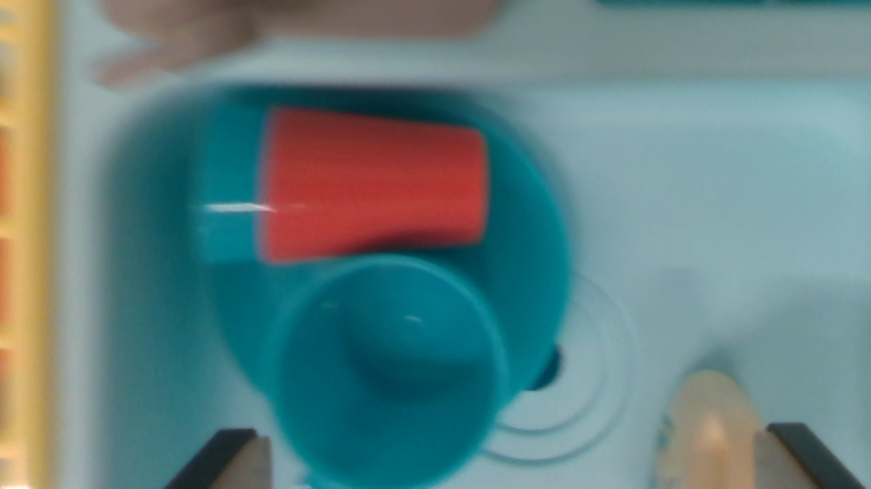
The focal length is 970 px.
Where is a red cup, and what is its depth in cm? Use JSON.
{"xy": [352, 183], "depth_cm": 23.6}
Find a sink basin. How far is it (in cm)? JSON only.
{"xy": [785, 235], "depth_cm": 27.8}
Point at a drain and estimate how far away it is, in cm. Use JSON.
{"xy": [574, 405], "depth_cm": 28.3}
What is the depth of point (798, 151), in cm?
27.6
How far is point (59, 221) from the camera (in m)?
0.215
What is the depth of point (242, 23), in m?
0.169
